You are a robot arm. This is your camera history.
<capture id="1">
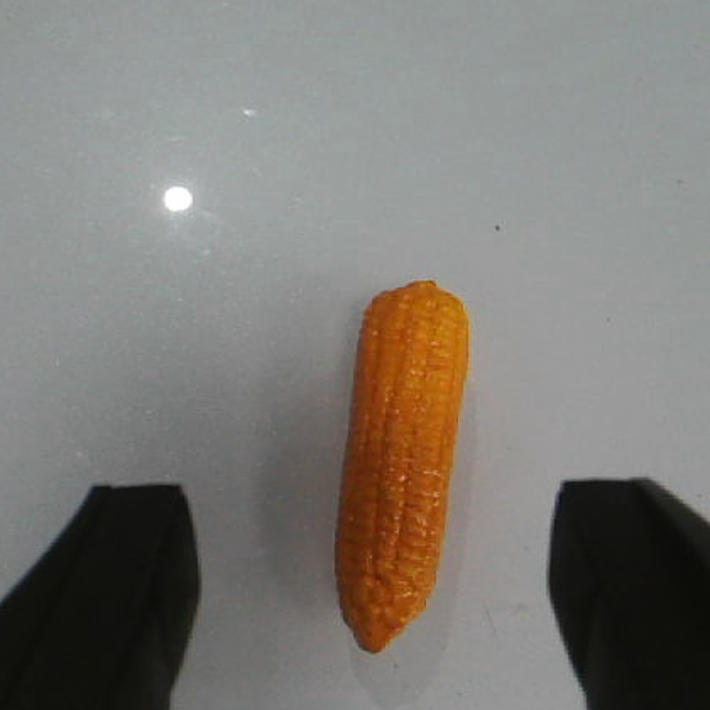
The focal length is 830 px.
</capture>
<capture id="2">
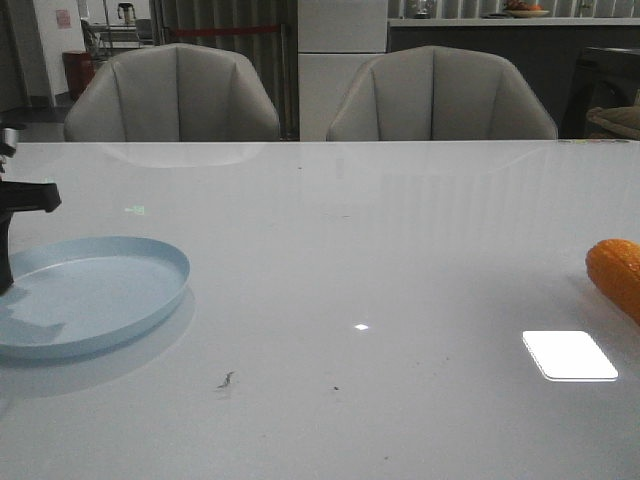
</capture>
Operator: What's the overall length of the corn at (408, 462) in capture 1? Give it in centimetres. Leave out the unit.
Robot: 13.7
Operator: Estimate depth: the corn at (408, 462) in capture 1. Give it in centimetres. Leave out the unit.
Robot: 29.6
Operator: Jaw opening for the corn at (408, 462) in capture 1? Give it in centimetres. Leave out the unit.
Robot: 3.9
